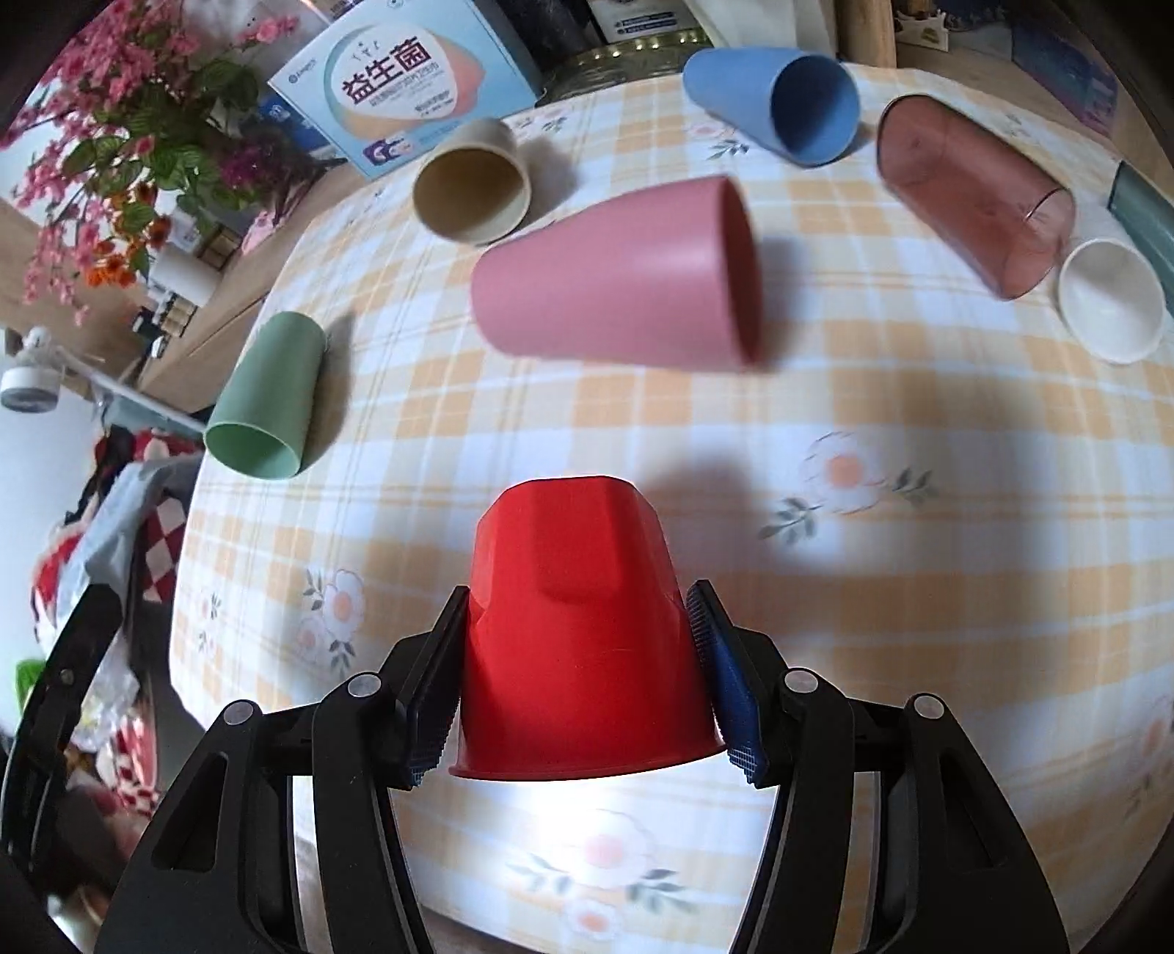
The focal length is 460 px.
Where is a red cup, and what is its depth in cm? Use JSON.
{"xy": [585, 680], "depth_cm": 7.9}
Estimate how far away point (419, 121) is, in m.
0.395
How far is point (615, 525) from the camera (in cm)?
9.9
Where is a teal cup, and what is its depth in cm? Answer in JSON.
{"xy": [258, 425], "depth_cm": 21.3}
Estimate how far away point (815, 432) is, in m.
0.151
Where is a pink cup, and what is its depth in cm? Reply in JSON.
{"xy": [650, 276], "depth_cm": 12.5}
